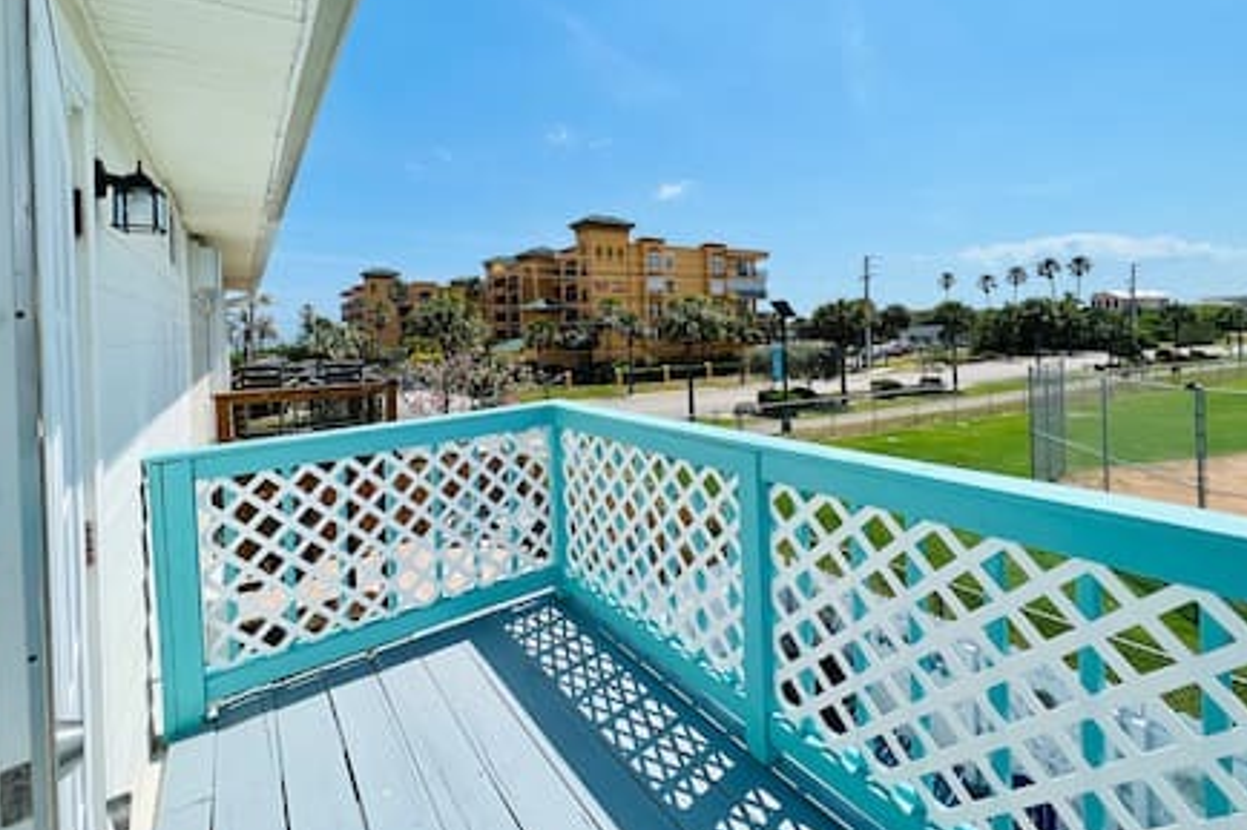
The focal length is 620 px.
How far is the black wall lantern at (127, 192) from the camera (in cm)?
252.0
